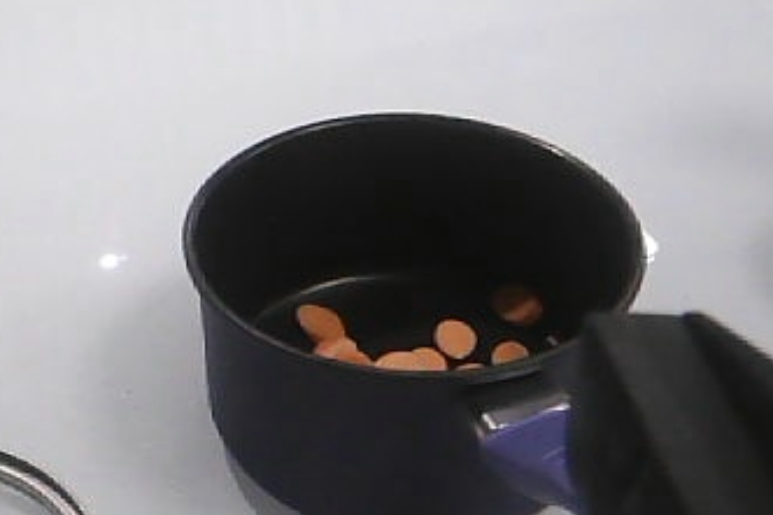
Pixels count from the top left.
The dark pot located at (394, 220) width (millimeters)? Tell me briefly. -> roughly 147 millimeters
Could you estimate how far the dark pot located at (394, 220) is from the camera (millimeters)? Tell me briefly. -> Around 517 millimeters.
